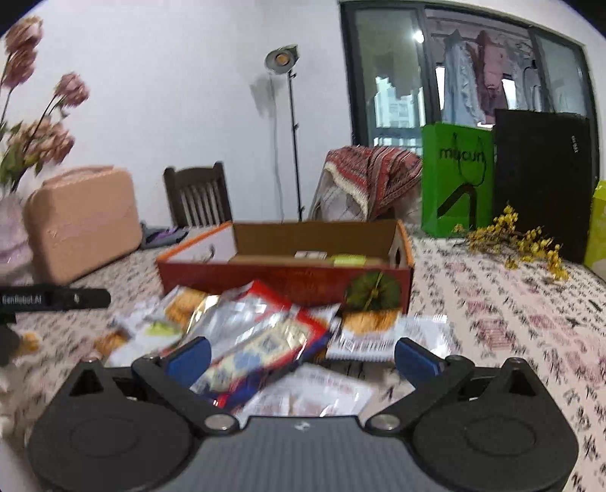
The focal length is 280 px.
Prompt: Which is closer to where the photo was taken from, pixel [371, 306] or pixel [420, 89]?
Options: pixel [420, 89] | pixel [371, 306]
Response: pixel [371, 306]

Prompt: Which is closer to where the photo was taken from, pixel [119, 325] or pixel [450, 379]?
Options: pixel [119, 325] | pixel [450, 379]
Response: pixel [450, 379]

Prompt: Which is closer to where the photo was taken from, pixel [498, 231] or pixel [510, 105]?
Options: pixel [498, 231] | pixel [510, 105]
Response: pixel [498, 231]

Prompt: please estimate depth for pixel [325, 175]
Options: 2284 mm | 4041 mm | 7149 mm | 1291 mm
Response: 1291 mm

Prompt: Estimate the distance that separates pixel [420, 89] and pixel [498, 231].
Options: 1875 mm | 1136 mm | 3097 mm | 688 mm
Response: 1875 mm

Prompt: How far do you reckon pixel [450, 379] is from pixel [510, 105]?
Options: 7126 mm | 14309 mm | 28732 mm | 3549 mm
Response: 3549 mm

